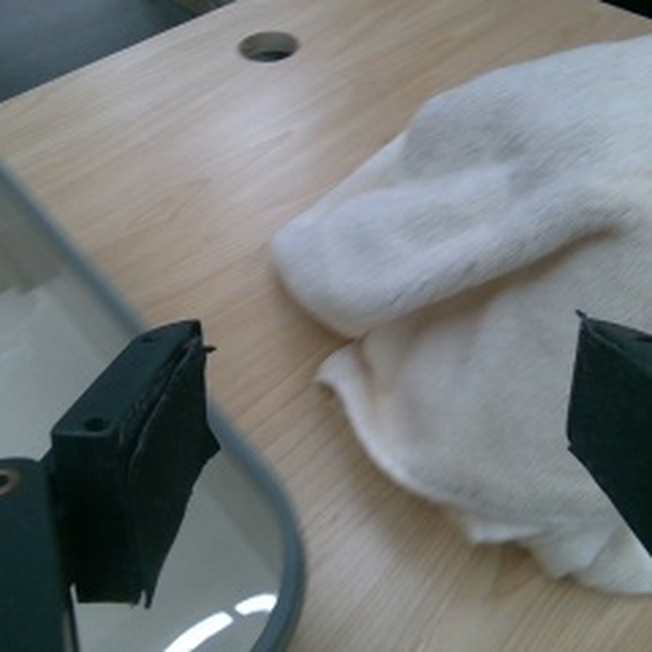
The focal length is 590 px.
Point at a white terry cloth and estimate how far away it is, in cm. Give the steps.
Location: (522, 215)
Edges: (447, 507), (570, 54)
Apparent size = √((570 − 447)² + (507 − 54)²) = 469 px
Real size ≈ 18.2 cm
Depth = focal length × real size / apparent size = 590 × 18.2 / 469 = 22.9 cm
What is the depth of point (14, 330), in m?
0.31
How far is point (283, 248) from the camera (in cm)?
29.1
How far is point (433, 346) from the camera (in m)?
0.24
